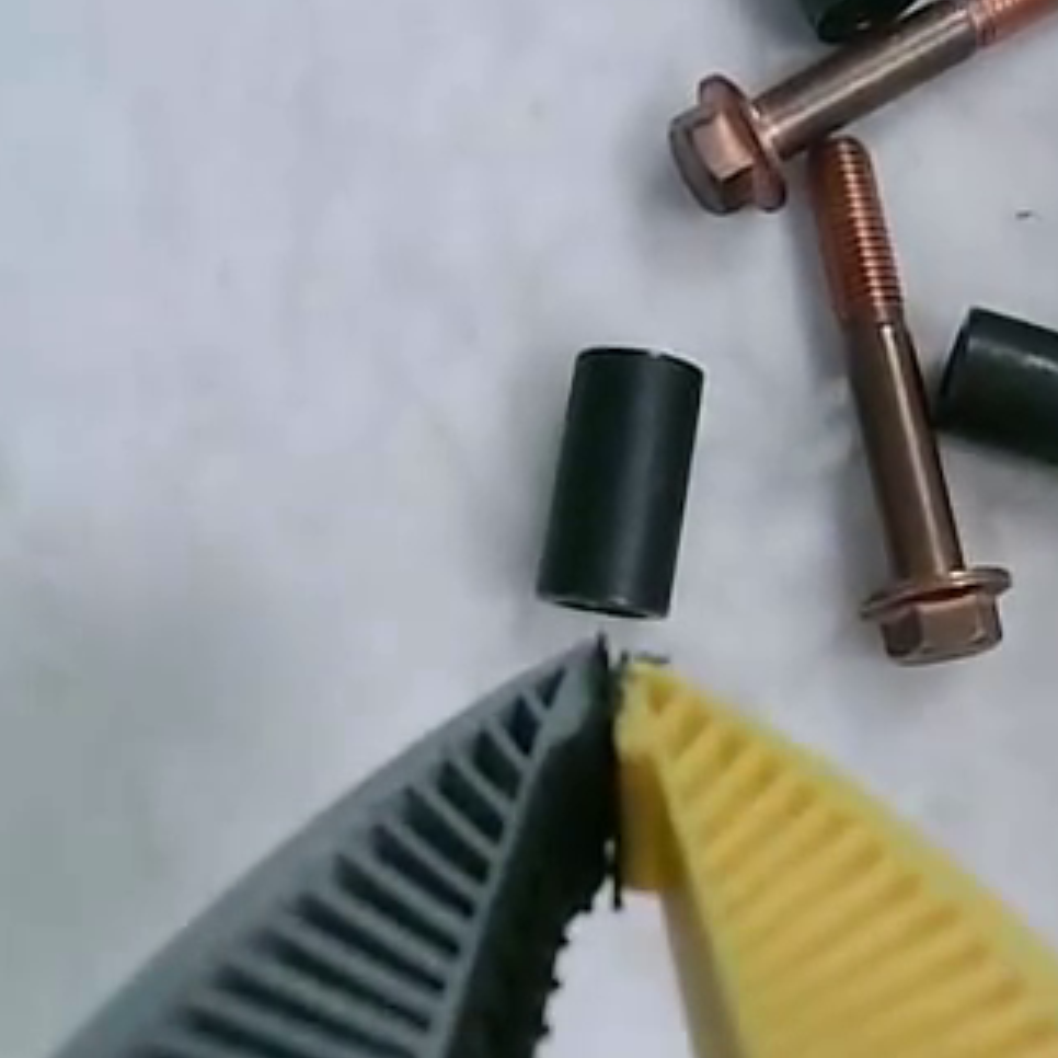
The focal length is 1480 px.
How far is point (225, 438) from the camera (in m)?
0.208
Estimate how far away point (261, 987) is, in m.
0.092
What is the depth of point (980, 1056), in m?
0.090
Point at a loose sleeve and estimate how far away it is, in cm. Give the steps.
Location: (619, 481)
Edge pixels: (600, 611), (642, 348)
Size in the image = sqrt((642 - 600)**2 + (611 - 348)**2) = 266 px
Actual size ~ 3.5 cm
Distance from the camera = focal length * actual size / size in the image = 1480 * 3.5 / 266 = 19.5 cm
